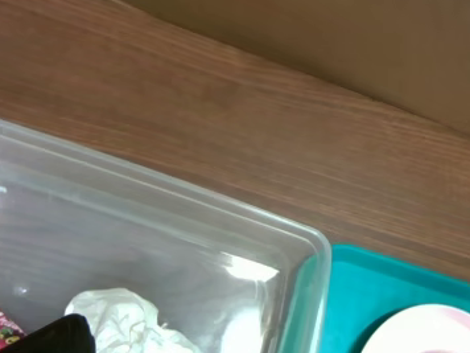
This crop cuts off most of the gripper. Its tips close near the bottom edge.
### fingers to the plate near (432, 332) how far
Tell me briefly.
Distance is 361 mm.

### fingers to the white tissue how far
Tell me briefly.
Distance is 254 mm.

